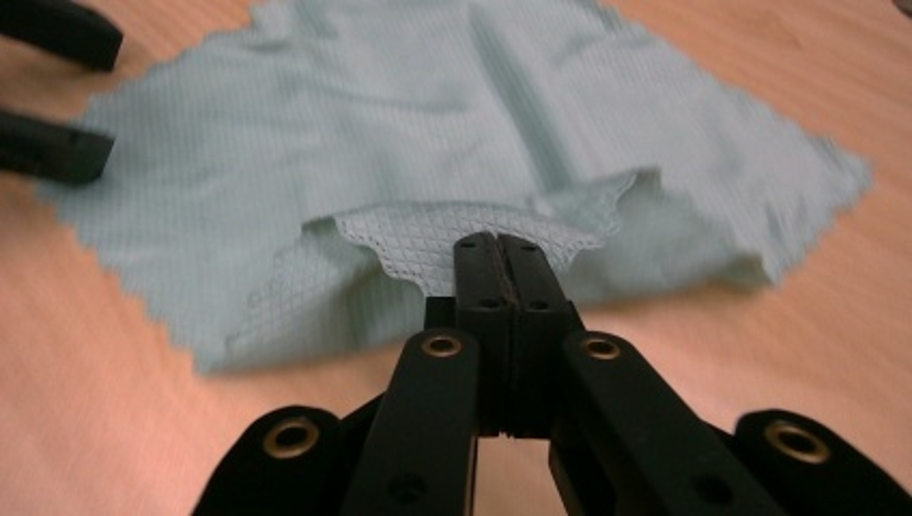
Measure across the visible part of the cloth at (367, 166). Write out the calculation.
Actual size ≈ 28.9 cm
Edge pixels: (61, 216), (762, 103)
Size in pixels = √((762 − 61)² + (216 − 103)²) = 710 px
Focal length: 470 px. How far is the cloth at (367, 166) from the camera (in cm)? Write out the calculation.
Depth = focal length × actual size / size in pixels = 470 × 28.9 / 710 = 19.1 cm
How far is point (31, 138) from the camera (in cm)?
14.6
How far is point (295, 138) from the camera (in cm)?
18.6
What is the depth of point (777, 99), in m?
0.214
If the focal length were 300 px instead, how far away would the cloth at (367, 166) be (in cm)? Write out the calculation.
Depth = focal length × actual size / size in pixels = 300 × 28.9 / 710 = 12.2 cm
